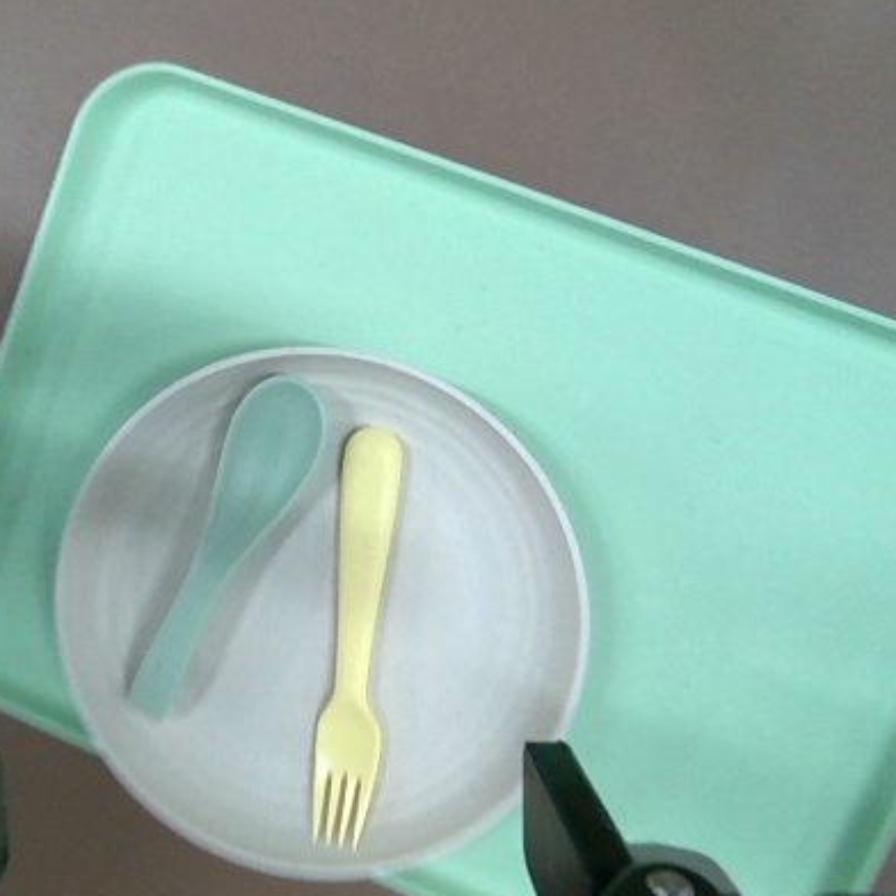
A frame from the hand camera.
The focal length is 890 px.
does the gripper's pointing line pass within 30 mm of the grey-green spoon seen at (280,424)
No.
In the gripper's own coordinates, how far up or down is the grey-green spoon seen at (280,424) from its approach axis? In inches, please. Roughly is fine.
Up 2 in.
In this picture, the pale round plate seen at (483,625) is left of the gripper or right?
Right.
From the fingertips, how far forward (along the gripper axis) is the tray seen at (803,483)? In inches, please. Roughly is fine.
6 in.
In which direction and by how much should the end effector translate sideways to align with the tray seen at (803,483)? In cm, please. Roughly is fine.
Right 19 cm.
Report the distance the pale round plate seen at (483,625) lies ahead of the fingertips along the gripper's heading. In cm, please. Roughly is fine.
17 cm.
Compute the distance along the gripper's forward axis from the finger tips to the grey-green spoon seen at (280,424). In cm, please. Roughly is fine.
17 cm.
